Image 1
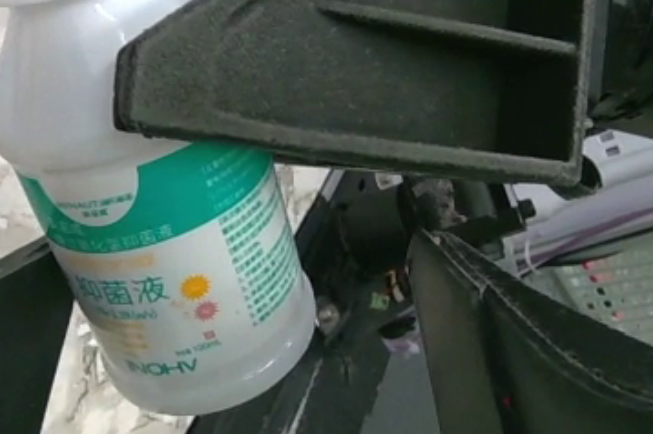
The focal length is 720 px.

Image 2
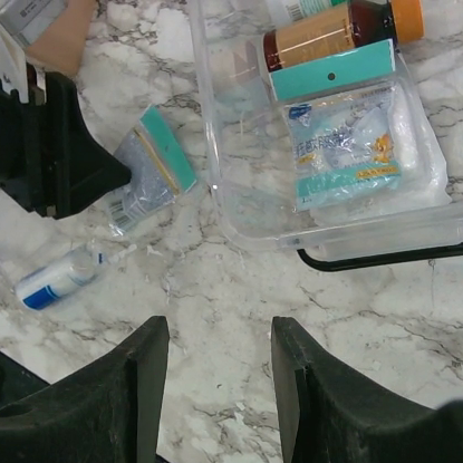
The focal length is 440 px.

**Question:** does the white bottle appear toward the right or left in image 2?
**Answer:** Left

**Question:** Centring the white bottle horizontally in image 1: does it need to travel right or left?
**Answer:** Right

